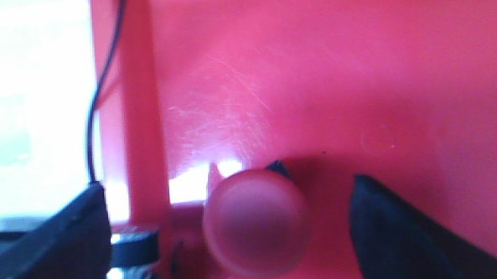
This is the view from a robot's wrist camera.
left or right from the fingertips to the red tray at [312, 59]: right
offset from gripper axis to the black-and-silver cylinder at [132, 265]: 3.7 centimetres to the left, then 3.8 centimetres down
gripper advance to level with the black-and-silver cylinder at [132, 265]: 2.2 centimetres
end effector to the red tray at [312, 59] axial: 11.7 centimetres
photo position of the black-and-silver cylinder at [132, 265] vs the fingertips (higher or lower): lower
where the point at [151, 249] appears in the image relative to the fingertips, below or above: below
